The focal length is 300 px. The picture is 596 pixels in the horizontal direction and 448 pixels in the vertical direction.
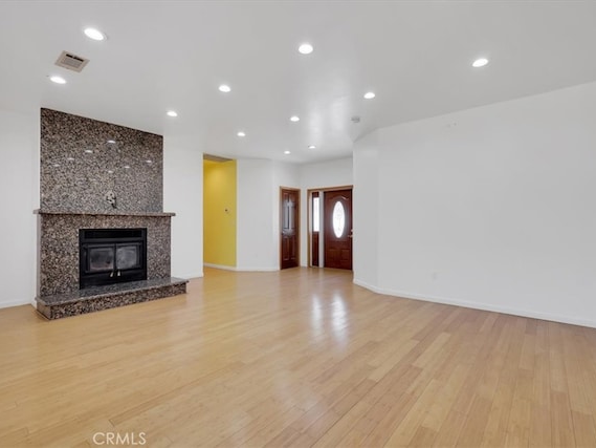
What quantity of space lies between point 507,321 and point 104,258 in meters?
5.92

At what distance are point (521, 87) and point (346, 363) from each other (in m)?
3.80

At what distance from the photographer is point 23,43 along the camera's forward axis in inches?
111

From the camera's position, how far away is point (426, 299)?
4.74 metres

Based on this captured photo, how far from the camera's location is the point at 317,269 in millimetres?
8177

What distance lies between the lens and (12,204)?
15.0 feet

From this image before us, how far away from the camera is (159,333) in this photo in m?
3.40

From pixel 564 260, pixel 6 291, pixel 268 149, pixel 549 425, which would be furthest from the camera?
pixel 268 149

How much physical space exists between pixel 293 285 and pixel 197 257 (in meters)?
2.45

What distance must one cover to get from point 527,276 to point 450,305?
1045mm

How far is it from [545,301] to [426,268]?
4.83 ft

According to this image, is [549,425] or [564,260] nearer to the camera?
[549,425]

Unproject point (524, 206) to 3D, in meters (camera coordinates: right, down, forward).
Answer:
(2.95, -0.23, 3.94)

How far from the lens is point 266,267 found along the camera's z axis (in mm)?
7888

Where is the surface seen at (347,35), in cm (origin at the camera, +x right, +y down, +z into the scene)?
(43, -164, 264)

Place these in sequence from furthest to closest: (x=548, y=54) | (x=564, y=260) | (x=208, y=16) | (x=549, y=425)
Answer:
(x=564, y=260)
(x=548, y=54)
(x=208, y=16)
(x=549, y=425)

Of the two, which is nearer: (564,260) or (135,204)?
(564,260)

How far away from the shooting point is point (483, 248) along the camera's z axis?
167 inches

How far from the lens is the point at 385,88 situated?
3.72 m

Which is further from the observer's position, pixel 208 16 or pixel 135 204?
pixel 135 204

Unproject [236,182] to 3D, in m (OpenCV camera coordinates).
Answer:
(-1.61, -1.09, 7.91)

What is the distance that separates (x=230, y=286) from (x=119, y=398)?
3747 millimetres

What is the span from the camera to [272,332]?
3.40 m
